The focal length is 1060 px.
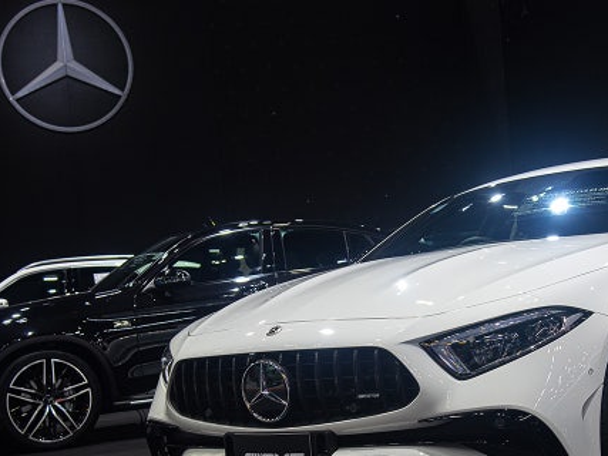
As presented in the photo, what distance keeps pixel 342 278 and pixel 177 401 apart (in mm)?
901

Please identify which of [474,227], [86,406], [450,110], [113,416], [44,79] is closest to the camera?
[474,227]

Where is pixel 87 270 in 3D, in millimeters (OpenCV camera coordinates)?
(-2333, 453, 11474)

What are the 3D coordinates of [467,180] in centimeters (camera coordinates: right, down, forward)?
(300, -87, 1927)

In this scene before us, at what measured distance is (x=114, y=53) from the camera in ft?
53.8

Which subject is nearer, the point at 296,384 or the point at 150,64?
the point at 296,384

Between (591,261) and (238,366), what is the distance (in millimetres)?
1400

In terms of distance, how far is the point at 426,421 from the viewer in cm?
347

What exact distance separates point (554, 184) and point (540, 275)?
160 centimetres

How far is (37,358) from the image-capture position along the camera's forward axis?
8.16 m

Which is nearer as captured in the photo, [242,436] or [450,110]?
[242,436]

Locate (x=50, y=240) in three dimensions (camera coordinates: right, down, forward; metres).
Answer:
(-3.80, 0.18, 15.96)

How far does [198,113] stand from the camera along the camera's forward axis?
55.6ft

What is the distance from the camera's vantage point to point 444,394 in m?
3.47

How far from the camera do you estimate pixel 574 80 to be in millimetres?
16493

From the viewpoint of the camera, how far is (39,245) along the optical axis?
15.9m

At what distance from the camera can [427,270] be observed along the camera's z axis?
4294 millimetres

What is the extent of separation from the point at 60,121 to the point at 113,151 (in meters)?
0.90

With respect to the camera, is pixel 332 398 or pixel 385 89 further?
pixel 385 89

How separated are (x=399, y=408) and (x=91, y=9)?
1382cm

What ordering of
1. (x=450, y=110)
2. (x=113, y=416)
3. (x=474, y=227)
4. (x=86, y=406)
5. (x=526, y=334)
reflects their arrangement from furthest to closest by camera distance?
(x=450, y=110) > (x=113, y=416) > (x=86, y=406) > (x=474, y=227) > (x=526, y=334)

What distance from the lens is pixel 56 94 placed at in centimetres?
1615

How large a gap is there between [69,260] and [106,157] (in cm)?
507
